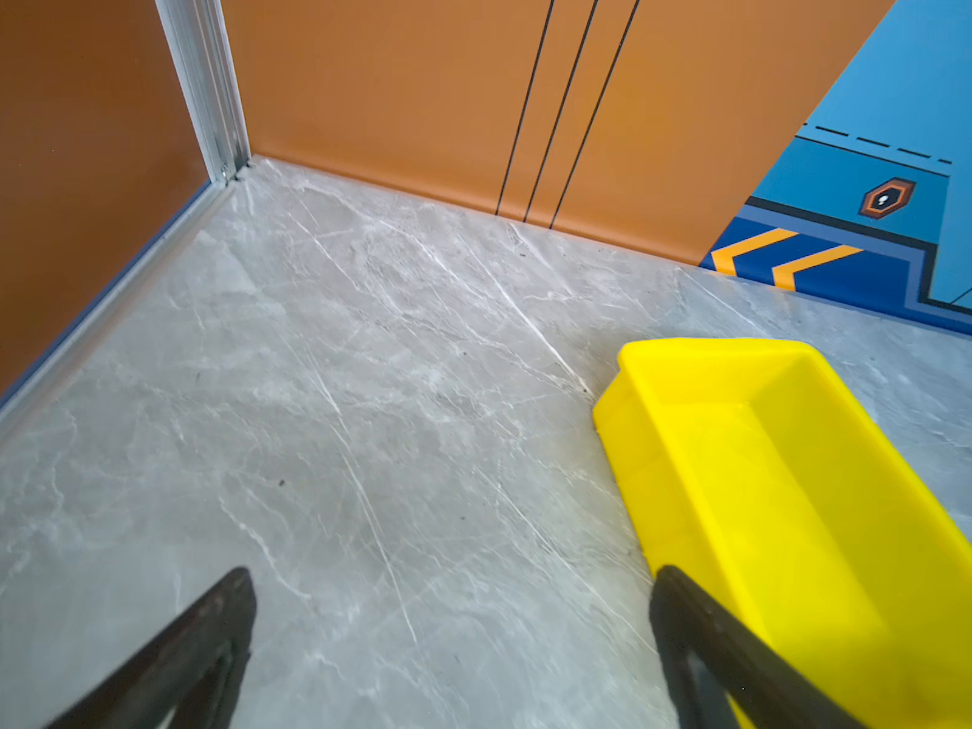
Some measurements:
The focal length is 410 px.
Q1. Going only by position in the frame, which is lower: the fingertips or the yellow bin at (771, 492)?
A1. the fingertips

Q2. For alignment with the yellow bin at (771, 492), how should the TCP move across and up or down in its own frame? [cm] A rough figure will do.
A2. right 25, down 15

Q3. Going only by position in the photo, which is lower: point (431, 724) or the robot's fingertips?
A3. point (431, 724)

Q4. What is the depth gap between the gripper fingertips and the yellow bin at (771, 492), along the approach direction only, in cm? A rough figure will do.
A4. 18

